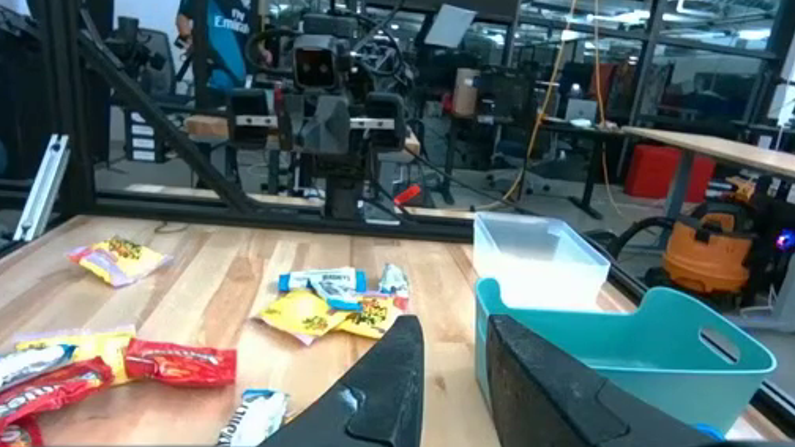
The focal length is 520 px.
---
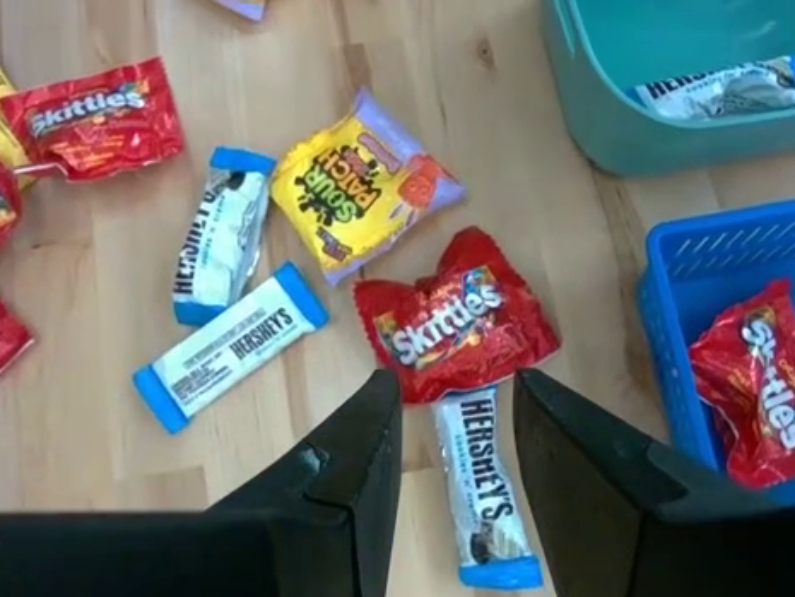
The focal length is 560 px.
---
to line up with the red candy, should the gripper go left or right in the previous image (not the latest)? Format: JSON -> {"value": "left"}
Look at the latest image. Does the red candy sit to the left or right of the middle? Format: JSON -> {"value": "right"}
